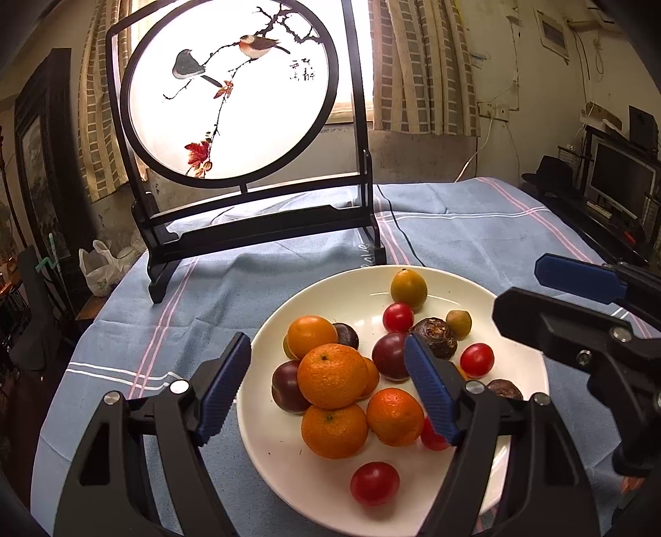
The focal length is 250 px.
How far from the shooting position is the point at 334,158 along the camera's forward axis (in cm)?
97.0

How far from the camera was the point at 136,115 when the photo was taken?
221mm

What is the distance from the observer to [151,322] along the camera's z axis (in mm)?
285

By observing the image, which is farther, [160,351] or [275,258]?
[275,258]

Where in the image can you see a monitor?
[620, 178]

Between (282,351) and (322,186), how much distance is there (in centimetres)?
22.5

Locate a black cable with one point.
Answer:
(403, 236)

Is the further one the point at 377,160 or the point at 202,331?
the point at 377,160

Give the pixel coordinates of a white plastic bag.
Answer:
(99, 269)

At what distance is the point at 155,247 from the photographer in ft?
1.12

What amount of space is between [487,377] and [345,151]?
973 millimetres

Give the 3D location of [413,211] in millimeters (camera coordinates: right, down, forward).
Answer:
(167, -115, 459)

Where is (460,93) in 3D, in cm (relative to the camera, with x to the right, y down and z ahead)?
(49.0, -65.1, 66.2)

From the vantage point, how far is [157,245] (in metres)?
0.35

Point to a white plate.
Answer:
[314,492]

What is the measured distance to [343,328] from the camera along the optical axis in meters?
0.22

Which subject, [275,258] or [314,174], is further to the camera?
[314,174]

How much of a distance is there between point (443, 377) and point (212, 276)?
13.64 inches

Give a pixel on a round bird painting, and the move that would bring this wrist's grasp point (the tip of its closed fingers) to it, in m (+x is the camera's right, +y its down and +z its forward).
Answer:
(231,87), offset (-0.121, -0.270, 0.114)

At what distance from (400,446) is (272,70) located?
1.362 feet

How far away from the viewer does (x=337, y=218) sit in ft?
1.21

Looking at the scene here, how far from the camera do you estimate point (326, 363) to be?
0.14 metres
